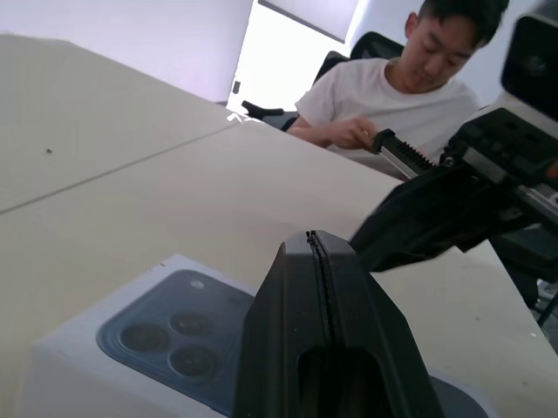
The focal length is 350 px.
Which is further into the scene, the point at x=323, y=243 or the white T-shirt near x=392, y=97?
white T-shirt near x=392, y=97
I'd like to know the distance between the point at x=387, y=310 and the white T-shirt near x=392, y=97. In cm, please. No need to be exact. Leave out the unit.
92
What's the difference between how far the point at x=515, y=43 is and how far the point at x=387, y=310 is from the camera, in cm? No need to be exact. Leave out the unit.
7
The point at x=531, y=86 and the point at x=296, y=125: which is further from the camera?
point at x=296, y=125
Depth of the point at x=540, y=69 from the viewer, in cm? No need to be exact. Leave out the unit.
13
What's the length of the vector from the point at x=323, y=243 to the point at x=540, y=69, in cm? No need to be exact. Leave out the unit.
12
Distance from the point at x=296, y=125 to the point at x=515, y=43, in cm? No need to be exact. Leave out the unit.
84
